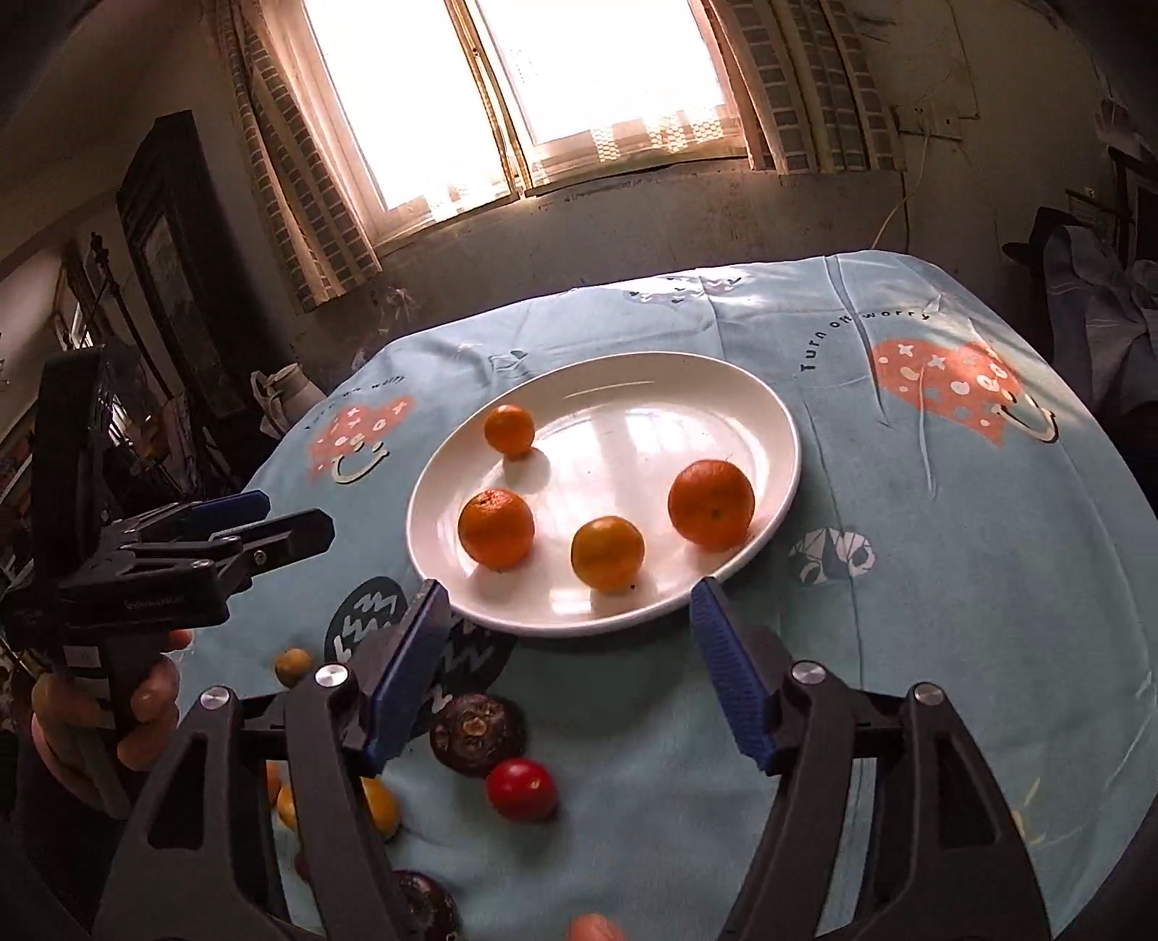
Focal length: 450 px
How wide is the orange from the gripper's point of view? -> Around 4.4 centimetres, I'd say.
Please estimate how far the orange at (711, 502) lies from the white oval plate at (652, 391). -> Best guess: 16.1 centimetres.
